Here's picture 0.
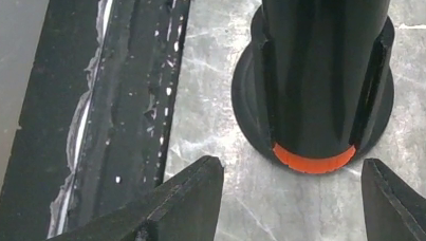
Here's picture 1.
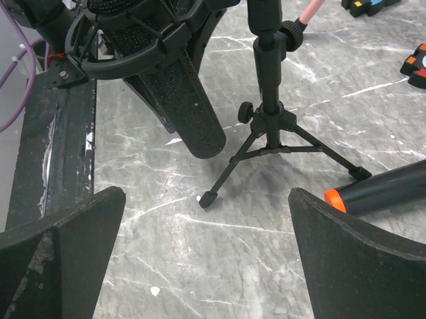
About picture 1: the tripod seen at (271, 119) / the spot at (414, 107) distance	192 millimeters
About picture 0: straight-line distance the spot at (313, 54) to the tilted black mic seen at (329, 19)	22 millimeters
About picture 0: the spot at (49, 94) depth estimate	384 millimeters
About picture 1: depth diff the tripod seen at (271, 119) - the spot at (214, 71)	-155 millimeters
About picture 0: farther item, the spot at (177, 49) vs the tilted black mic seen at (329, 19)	the spot at (177, 49)
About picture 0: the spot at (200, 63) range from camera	363 millimeters
